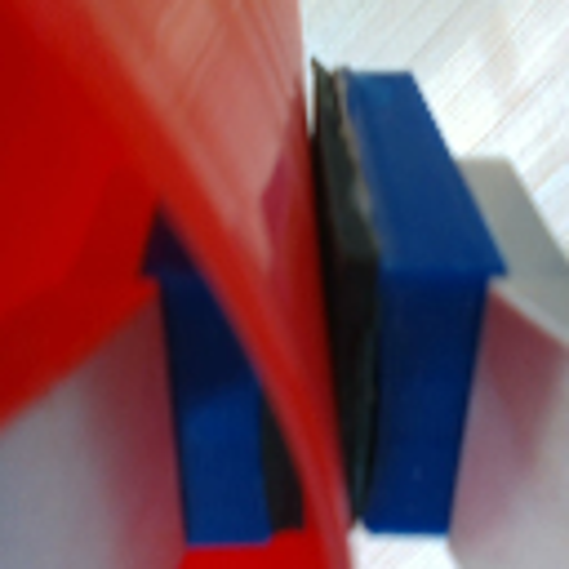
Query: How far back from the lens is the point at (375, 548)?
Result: Maybe 32.0 centimeters.
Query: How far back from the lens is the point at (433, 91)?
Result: Maybe 25.4 centimeters.
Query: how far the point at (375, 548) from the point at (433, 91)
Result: Roughly 19.4 centimeters in a straight line.
